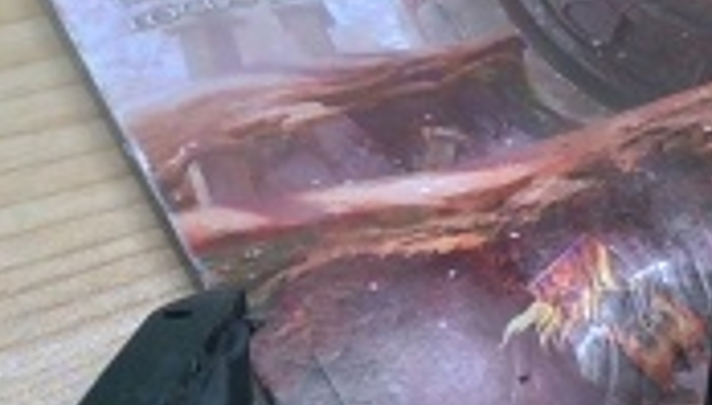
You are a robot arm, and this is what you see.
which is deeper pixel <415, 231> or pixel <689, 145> Pixel <689, 145>
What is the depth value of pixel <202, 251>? 11.4 cm
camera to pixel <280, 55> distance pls 14.7 cm
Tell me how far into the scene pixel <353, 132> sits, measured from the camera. 13.3 cm
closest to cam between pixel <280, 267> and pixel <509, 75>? Pixel <280, 267>
